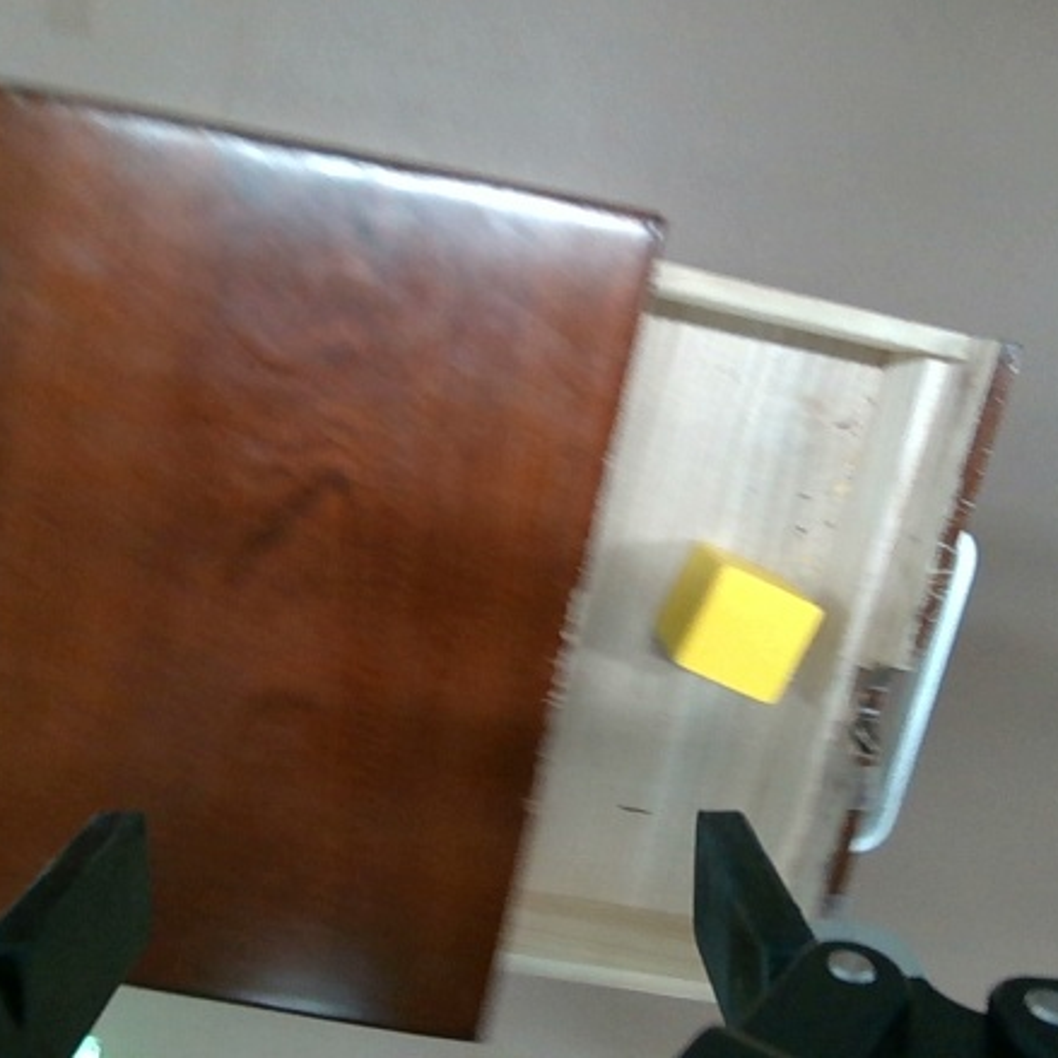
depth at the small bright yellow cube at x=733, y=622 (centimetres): 40.1
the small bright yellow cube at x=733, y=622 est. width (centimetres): 6.5
